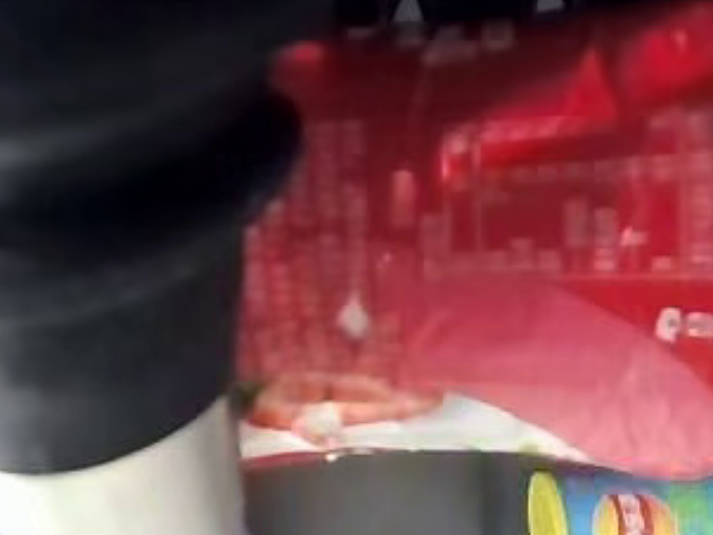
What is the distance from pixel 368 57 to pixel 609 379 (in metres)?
0.047

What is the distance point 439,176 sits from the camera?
8.1cm

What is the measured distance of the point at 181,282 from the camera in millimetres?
70

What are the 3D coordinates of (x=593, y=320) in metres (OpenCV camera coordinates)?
(0.027, 0.006, 0.081)

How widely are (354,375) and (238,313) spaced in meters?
0.019

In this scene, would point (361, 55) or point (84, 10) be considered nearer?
point (84, 10)

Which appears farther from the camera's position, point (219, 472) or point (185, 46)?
point (219, 472)

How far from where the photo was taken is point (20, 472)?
79mm

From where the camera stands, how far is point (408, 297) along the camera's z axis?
8.4cm

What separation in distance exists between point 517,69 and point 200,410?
52 millimetres

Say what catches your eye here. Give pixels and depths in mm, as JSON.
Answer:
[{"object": "red tub", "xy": [555, 218], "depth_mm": 79}]

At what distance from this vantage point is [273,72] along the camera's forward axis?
83mm

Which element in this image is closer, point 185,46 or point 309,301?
point 185,46

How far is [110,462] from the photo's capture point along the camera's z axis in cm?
7.9

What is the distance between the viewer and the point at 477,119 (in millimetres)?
79

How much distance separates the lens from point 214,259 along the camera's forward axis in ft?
0.230

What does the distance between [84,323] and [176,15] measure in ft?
0.096

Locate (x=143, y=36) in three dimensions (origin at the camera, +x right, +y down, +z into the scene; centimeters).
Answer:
(-1.8, -1.9, 6.0)
